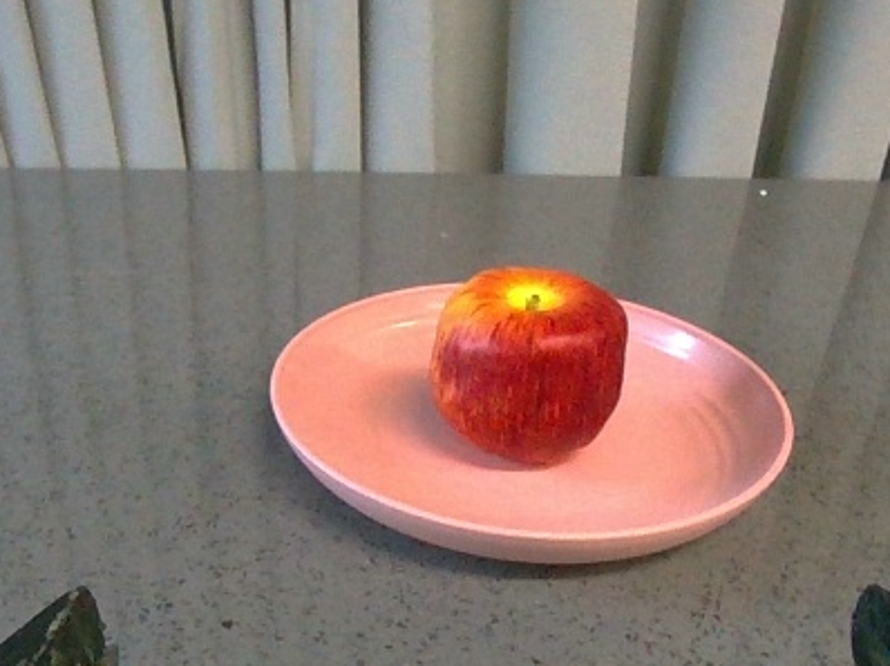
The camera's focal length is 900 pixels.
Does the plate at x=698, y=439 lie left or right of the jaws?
right

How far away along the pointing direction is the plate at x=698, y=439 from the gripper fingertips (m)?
0.220

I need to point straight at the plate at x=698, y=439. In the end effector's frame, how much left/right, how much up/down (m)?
right by 0.116; down by 0.114

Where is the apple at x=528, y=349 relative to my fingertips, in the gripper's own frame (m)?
right by 0.040; down by 0.061; forward by 0.191

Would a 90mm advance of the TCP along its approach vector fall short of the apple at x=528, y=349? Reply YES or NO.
YES

